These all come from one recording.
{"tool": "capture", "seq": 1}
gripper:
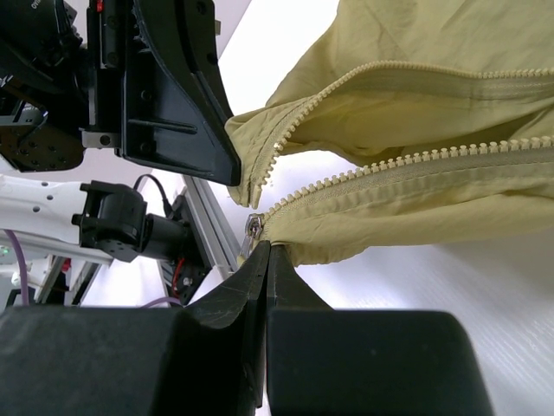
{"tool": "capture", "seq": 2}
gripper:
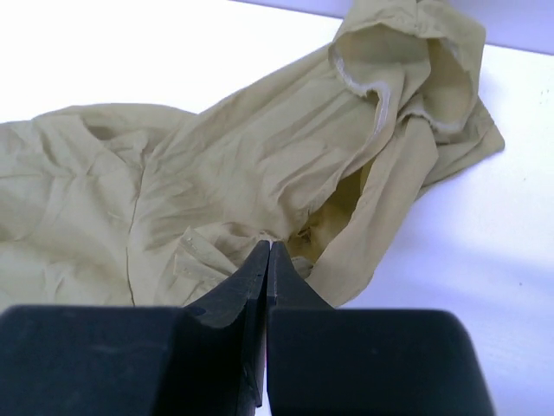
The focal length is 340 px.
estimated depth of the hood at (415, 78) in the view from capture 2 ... 21.7 cm
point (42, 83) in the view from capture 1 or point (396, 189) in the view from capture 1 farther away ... point (42, 83) in the view from capture 1
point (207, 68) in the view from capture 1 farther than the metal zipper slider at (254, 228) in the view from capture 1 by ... 4.3 cm
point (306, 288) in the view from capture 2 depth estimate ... 9.2 cm
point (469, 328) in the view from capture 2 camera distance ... 26.1 cm
